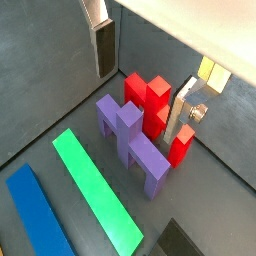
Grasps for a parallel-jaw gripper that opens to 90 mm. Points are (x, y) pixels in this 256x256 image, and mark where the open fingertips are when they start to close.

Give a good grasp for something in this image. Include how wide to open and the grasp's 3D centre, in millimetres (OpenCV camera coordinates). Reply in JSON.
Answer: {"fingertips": [[109, 144], [141, 110]], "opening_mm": 77, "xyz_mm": [2, -3, 265]}

